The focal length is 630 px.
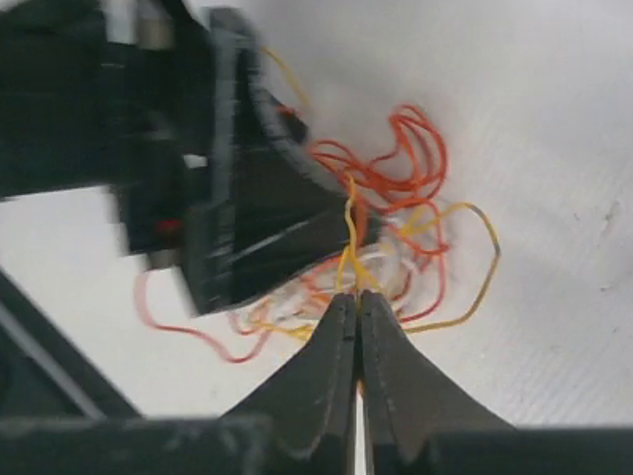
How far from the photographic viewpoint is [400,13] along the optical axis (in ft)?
0.967

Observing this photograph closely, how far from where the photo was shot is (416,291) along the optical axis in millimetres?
289

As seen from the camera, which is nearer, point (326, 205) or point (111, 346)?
point (326, 205)

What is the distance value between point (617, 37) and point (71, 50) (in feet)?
0.679

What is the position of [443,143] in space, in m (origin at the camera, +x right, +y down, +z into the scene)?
(0.059, -0.043, 0.283)

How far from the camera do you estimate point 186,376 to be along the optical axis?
358 mm

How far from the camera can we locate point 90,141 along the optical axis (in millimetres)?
203

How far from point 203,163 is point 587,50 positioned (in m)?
0.170

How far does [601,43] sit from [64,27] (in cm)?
20.4

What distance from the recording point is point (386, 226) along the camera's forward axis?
0.974 feet

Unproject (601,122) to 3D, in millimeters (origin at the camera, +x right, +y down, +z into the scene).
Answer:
(118, -48, 249)

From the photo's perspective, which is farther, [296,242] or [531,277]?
[531,277]

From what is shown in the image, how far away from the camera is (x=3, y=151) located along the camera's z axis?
0.194m

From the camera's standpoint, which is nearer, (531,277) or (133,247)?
(133,247)

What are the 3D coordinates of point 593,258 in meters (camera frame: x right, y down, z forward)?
(0.115, 0.009, 0.250)

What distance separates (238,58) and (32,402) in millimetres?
332

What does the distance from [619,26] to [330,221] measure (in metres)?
0.144

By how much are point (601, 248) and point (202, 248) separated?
161mm

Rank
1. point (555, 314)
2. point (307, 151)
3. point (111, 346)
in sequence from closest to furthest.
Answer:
1. point (555, 314)
2. point (307, 151)
3. point (111, 346)

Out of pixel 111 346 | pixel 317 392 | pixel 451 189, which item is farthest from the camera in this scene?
pixel 111 346

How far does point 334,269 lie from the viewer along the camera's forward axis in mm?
307

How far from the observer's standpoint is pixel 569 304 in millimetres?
255

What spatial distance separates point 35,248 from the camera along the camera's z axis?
0.422 metres
